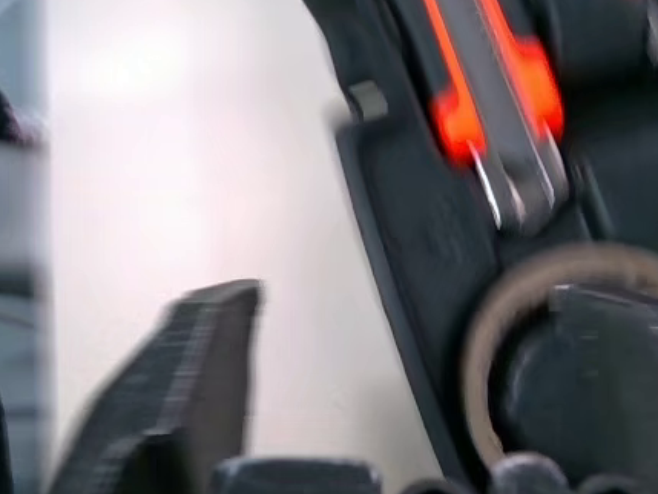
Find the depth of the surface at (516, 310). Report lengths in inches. about 4.8 inches
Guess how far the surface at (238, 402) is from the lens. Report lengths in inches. about 3.3 inches
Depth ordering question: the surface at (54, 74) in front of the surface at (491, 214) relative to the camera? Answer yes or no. no
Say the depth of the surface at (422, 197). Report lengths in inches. about 5.6 inches
